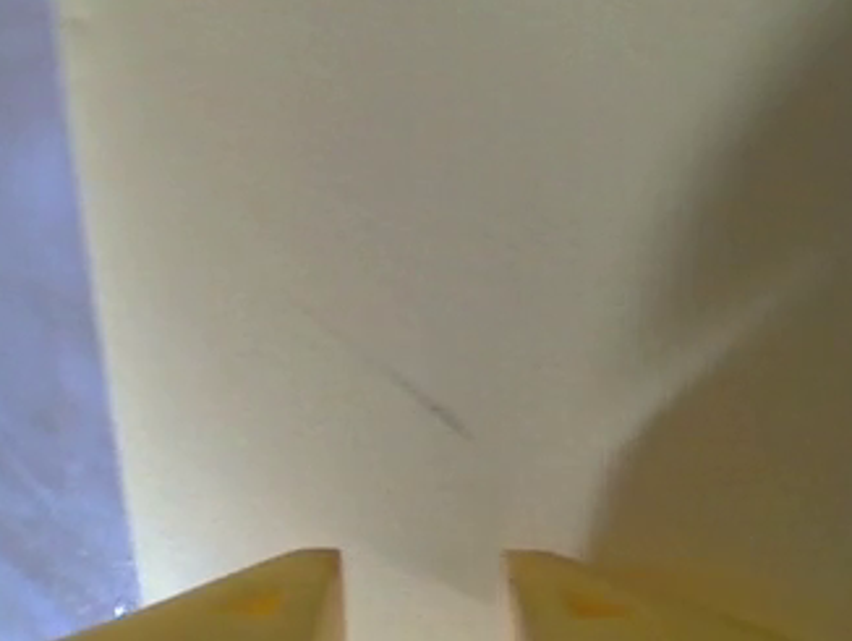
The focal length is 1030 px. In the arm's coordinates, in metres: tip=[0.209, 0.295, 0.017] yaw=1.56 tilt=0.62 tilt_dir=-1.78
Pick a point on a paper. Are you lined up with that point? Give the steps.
Paper: pixel (573, 45)
Spot straight below the gripper: (467, 557)
Offset right in the image ≈ 0.008 m
Offset up in the image ≈ 0.050 m
Image right, in the arm's axes = (cos(yaw), sin(yaw)) = (cos(1.56), sin(1.56)) = (0.011, 1.000)
Image up, in the arm's axes = (-sin(yaw), cos(yaw)) = (-1.000, 0.011)
Move = offset right × image right + offset up × image up = 0.008 × (0.011, 1.000) + 0.050 × (-1.000, 0.011) = (-0.050, 0.009) m
Goal = tip + move = (0.209, 0.295) + (-0.050, 0.009) = (0.159, 0.304) m
Length of the move = √((-0.050)² + 0.009²) = 0.051 m
Lined up (within 0.02 m)? 0.051 ≥ 0.02, so no
